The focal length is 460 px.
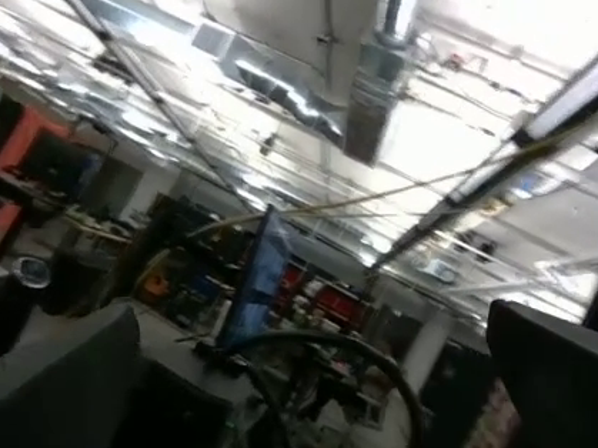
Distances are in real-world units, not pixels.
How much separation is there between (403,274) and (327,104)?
2043 mm

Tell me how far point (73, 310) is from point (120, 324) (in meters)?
4.617

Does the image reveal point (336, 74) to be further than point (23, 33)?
No

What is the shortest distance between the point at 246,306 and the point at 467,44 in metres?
2.439

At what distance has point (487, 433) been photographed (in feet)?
14.527

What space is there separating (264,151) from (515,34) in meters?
2.952

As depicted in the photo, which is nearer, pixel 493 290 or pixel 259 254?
pixel 259 254

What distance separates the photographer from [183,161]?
502.8 cm

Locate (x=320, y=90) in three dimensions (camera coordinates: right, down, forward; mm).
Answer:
(177, -1148, 4041)

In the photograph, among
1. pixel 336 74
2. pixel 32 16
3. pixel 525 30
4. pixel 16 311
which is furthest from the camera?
pixel 32 16

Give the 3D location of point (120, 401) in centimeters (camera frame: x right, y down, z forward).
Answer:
(-3.7, 3.7, 9.2)

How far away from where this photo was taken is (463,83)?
3.126 metres

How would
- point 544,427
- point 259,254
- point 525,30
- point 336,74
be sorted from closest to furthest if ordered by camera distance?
point 544,427, point 259,254, point 525,30, point 336,74

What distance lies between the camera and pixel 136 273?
1.126m

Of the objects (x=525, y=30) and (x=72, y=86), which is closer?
(x=525, y=30)

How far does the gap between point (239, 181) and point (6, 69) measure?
2715mm

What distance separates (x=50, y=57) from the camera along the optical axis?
4.768m

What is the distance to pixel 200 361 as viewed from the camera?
0.258m

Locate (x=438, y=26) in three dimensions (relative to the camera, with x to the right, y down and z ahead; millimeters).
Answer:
(829, -1177, 2829)

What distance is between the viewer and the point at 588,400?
0.078m

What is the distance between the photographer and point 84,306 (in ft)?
13.861

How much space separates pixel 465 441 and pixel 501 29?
3.861 meters

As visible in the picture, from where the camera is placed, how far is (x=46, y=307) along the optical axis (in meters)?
3.939
